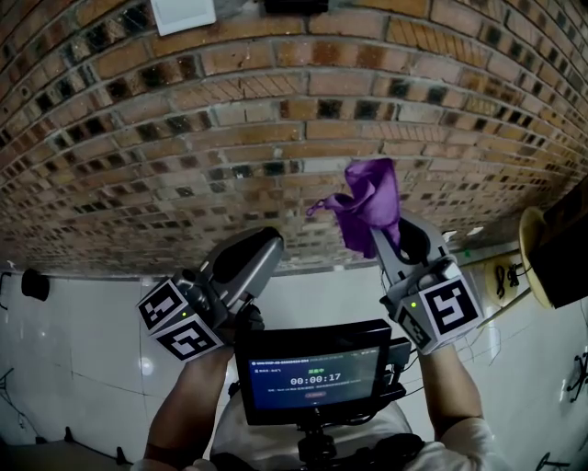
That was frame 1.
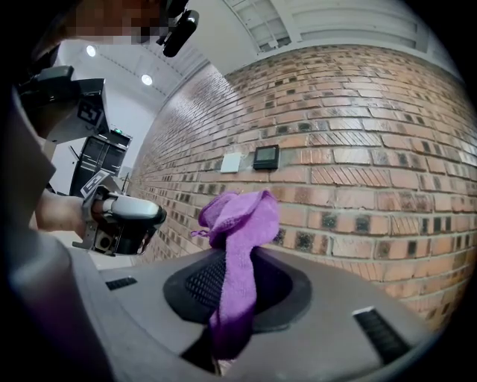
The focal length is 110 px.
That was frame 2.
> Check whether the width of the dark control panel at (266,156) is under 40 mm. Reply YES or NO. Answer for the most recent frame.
NO
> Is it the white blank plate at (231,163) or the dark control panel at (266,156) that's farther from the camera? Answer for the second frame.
white blank plate
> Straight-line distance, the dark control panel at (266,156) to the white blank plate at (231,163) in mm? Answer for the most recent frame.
158
